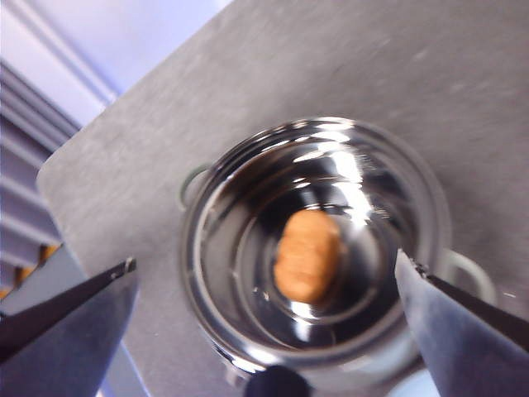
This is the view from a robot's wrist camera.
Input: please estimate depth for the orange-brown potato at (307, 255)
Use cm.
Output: 34.4 cm
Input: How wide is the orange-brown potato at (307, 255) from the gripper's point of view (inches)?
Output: 2.4 in
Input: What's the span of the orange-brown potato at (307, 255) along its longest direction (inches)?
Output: 3.5 in
